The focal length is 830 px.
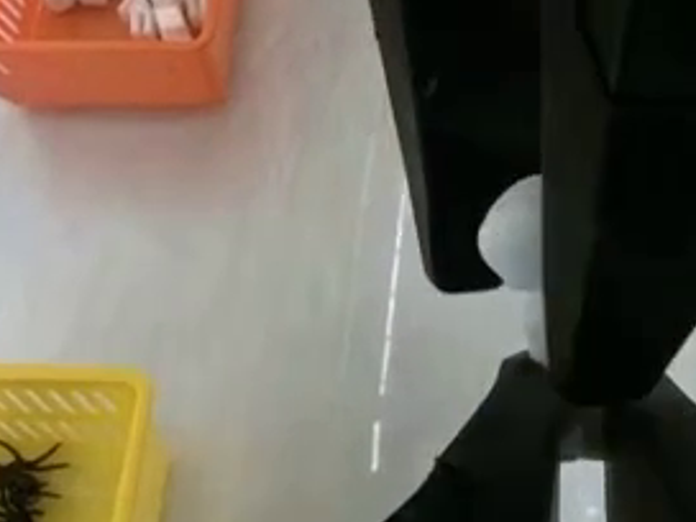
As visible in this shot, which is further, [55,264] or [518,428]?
[55,264]

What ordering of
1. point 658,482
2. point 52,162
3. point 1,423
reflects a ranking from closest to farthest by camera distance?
1. point 658,482
2. point 1,423
3. point 52,162

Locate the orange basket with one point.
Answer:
[65,29]

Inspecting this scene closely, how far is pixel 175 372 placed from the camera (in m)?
0.321

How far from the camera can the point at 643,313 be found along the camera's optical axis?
0.251 ft

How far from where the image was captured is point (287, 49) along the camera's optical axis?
1.221 feet

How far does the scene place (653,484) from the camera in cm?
7.0

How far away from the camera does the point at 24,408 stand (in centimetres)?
29.1

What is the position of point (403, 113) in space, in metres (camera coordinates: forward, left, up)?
(0.104, -0.007, 0.018)

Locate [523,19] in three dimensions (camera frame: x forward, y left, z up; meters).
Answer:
(0.099, -0.021, 0.030)

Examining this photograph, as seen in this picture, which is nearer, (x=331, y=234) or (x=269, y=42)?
(x=331, y=234)

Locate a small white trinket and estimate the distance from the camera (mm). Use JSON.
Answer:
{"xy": [518, 244], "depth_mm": 100}

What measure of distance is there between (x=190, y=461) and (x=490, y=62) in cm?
23.8

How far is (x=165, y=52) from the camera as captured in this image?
31.6cm

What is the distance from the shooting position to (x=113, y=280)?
33.9 centimetres

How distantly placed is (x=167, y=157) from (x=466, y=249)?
26.8 centimetres

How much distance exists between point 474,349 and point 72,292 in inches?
6.08

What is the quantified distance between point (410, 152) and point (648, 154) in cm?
4.6

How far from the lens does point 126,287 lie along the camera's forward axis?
0.337 metres
